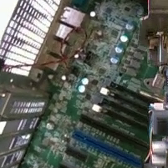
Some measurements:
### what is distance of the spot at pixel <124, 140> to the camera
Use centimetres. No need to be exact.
Looks like 37 cm.

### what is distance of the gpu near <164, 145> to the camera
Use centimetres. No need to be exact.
Looks like 15 cm.

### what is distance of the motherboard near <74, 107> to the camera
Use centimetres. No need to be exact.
Looks like 39 cm.

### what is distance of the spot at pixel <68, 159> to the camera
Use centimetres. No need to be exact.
Looks like 38 cm.

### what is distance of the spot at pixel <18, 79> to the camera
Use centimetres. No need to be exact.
Looks like 34 cm.

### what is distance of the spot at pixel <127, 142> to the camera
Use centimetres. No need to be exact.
Looks like 37 cm.

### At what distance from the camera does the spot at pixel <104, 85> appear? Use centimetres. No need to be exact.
The camera is 38 cm from the spot at pixel <104, 85>.

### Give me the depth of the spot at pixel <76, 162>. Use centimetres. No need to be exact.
The camera is 38 cm from the spot at pixel <76, 162>.

